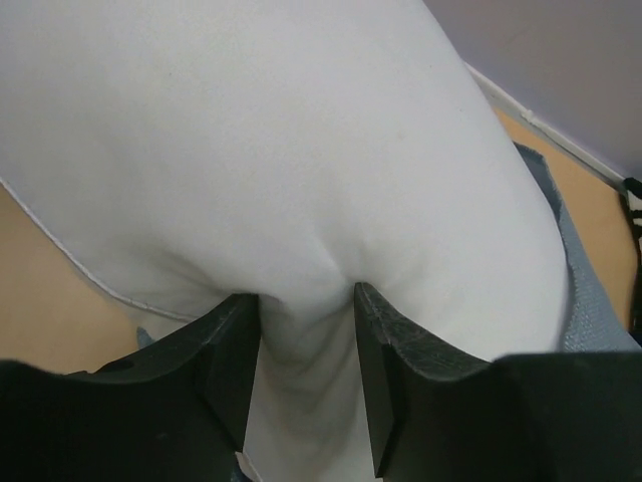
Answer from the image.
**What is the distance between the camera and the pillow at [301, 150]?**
6.1 inches

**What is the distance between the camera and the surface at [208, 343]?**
3.4 inches

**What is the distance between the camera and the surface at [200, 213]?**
5.7 inches

